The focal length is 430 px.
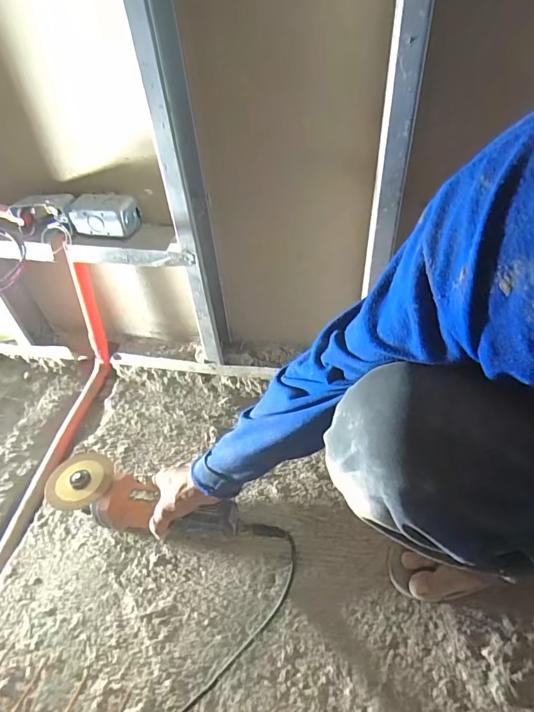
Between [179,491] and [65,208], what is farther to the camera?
[65,208]

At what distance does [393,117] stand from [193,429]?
574 millimetres

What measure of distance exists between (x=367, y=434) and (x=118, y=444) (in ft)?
1.943

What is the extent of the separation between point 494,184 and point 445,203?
3.4 centimetres

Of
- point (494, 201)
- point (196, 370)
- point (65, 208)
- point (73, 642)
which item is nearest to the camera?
point (494, 201)

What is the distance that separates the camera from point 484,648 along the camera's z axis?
51.5 cm

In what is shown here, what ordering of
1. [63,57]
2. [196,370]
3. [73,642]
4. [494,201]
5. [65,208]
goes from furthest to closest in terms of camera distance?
[196,370] > [65,208] > [73,642] > [63,57] > [494,201]

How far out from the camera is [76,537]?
2.123ft

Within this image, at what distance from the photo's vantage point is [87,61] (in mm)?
507

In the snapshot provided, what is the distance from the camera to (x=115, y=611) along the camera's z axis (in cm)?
56.8

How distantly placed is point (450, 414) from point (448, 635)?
40.7 centimetres

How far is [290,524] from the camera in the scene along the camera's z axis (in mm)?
632

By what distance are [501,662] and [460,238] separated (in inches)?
21.05

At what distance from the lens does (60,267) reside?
0.845 metres

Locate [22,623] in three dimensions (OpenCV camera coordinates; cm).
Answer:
(-32.5, 35.6, 56.6)

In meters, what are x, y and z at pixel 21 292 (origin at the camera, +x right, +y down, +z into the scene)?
(-0.491, -0.127, 0.850)

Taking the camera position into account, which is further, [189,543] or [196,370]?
[196,370]

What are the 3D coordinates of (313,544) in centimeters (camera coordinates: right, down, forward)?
(6.7, 27.1, 61.2)

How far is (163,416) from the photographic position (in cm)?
80.4

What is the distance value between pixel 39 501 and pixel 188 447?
250 mm

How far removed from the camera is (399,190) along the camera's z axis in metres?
0.507

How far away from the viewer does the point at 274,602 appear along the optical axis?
0.563 metres

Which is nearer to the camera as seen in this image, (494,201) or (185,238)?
(494,201)
